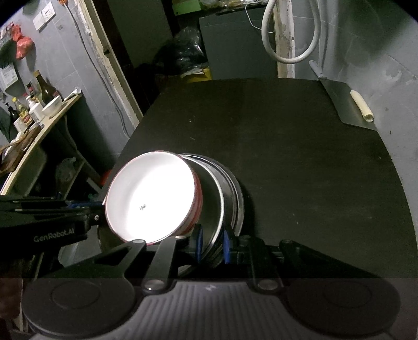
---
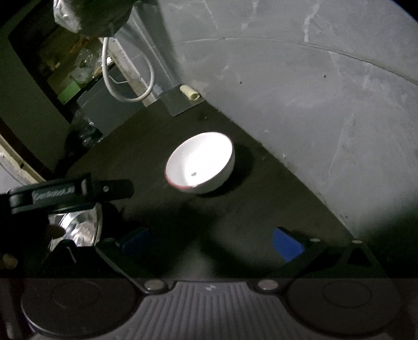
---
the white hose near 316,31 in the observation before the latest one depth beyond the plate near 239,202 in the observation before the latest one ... 18 cm
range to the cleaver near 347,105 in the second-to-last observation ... 30 cm
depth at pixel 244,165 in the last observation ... 24 cm
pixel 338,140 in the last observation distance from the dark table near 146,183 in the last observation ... 27 cm
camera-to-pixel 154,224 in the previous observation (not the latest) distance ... 14 cm
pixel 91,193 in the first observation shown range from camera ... 110 cm
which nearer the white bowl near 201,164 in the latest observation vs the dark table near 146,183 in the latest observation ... the white bowl
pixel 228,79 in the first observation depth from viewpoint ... 44 cm
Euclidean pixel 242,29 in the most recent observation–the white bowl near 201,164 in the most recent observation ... 17 cm
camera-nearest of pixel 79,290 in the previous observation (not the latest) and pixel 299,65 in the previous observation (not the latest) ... pixel 79,290 in the previous observation (not the latest)
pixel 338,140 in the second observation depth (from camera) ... 11 cm
